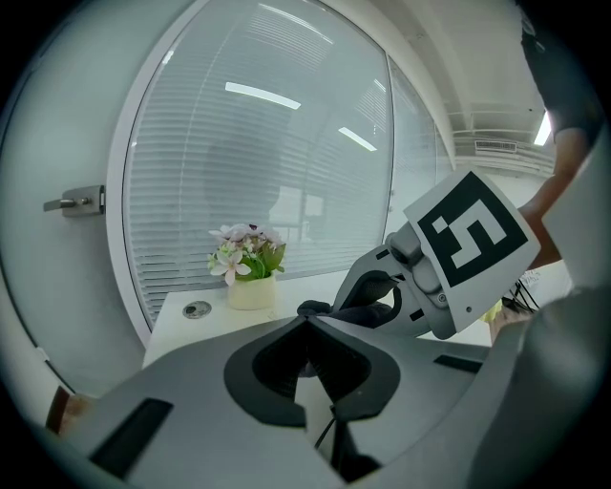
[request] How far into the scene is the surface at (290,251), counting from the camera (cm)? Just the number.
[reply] 49.0
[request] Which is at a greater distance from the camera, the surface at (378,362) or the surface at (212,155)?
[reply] surface at (212,155)
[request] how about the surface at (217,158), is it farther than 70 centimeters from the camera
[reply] no
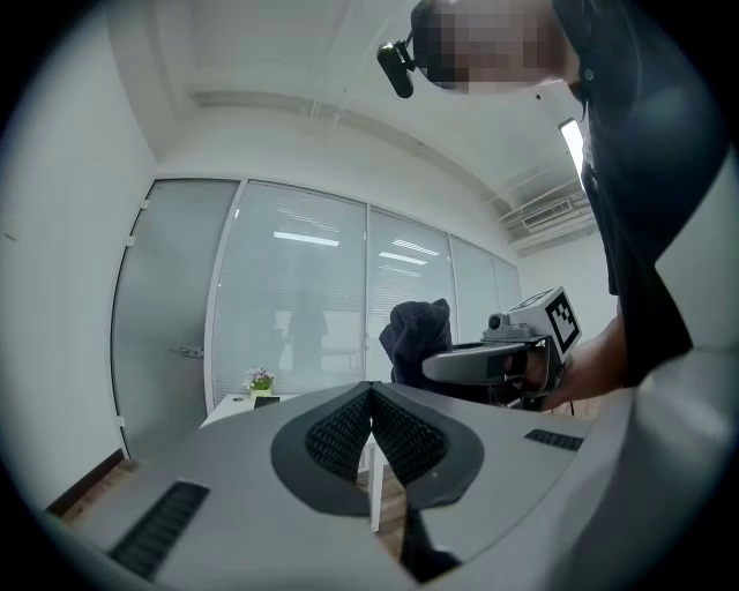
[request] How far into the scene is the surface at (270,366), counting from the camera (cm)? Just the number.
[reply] 100.5
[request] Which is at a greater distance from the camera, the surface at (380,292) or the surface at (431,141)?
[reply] surface at (431,141)
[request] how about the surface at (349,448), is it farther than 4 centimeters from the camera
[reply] yes
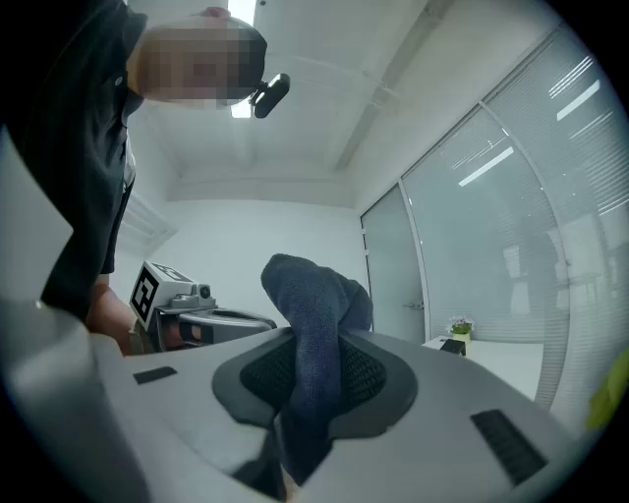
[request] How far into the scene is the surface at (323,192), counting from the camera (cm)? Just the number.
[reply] 233.8
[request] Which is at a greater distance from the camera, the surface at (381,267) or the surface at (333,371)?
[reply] surface at (381,267)
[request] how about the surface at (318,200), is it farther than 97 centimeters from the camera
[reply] yes
